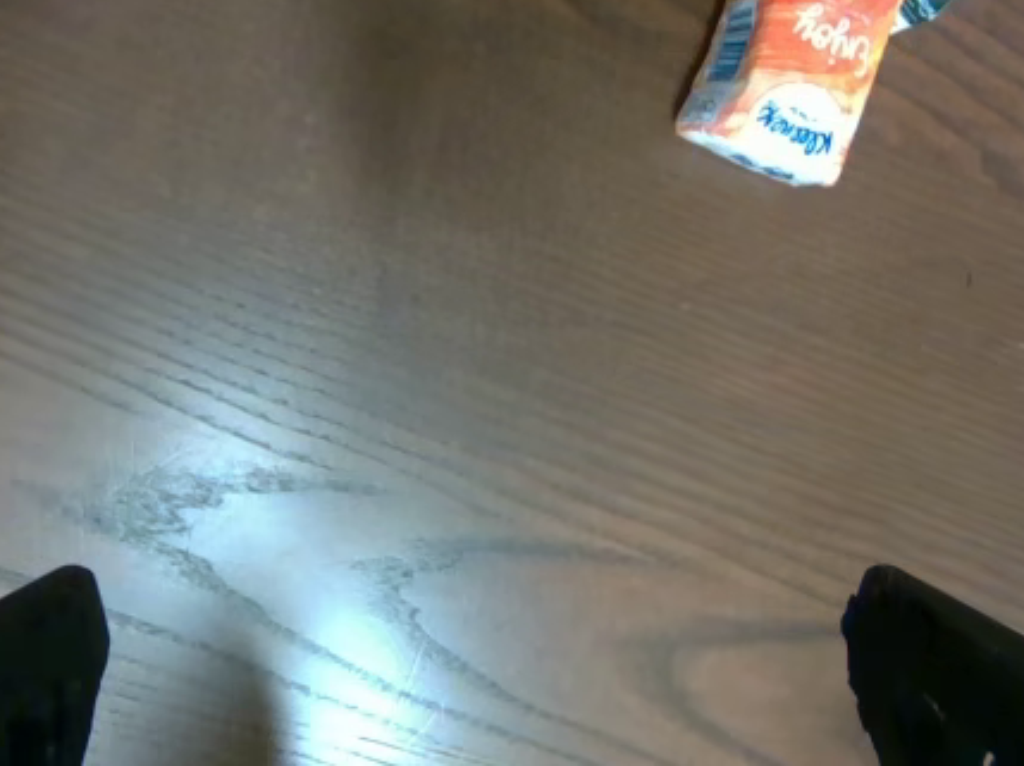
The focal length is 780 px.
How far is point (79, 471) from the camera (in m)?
0.266
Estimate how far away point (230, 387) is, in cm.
27.0
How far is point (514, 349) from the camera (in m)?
0.283
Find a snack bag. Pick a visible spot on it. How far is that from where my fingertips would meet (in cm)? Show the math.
Where the fingertips would meet: at (459, 613), depth ≈ 9.5 cm
Snack bag: at (774, 108), depth ≈ 24.8 cm
Ahead = object depth - fingertip depth = 24.8 - 9.5 = 15.3 cm
Right of the fingertips ≈ 10.0 cm
Down from the fingertips ≈ -10.8 cm
Total distance = sqrt(ahead^2 + right^2 + down^2) = sqrt(15.3^2 + 10.0^2 + (-10.8)^2) = 21.2 cm
